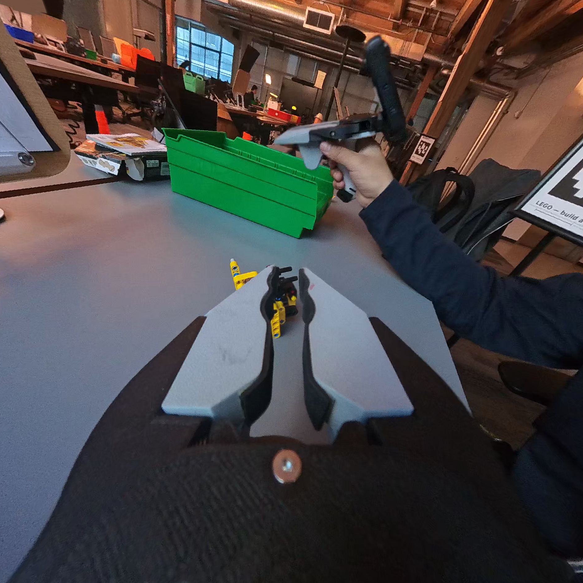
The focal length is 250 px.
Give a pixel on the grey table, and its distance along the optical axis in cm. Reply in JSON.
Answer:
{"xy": [105, 269], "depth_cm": 25.8}

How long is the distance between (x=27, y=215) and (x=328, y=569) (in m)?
0.43

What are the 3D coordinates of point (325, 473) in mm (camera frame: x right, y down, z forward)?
(7, 36, 49)

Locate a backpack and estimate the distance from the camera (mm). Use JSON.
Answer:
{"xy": [458, 201], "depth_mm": 1138}

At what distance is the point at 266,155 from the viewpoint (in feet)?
1.90

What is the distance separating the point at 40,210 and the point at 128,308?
0.22 meters

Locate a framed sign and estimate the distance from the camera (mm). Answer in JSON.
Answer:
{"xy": [564, 195], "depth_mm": 744}

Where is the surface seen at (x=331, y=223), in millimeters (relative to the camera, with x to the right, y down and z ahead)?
(93, -159, 585)

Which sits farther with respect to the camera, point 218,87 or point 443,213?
point 218,87

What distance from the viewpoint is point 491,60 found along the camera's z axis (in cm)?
451.3

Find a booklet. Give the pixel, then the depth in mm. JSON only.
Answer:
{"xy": [131, 143], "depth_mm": 484}

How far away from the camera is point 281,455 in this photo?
5.2 centimetres

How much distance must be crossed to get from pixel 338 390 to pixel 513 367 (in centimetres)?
55.8

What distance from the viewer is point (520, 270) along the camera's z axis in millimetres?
850

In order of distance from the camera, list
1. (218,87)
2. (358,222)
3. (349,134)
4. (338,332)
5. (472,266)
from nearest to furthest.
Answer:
(338,332) → (349,134) → (472,266) → (358,222) → (218,87)

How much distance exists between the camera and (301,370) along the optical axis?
0.22 m

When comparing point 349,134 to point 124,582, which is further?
point 349,134

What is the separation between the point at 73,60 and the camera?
10.824 feet

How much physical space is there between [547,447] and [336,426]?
0.36 metres

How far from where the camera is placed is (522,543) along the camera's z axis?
0.04 meters

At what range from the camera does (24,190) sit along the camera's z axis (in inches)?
13.31
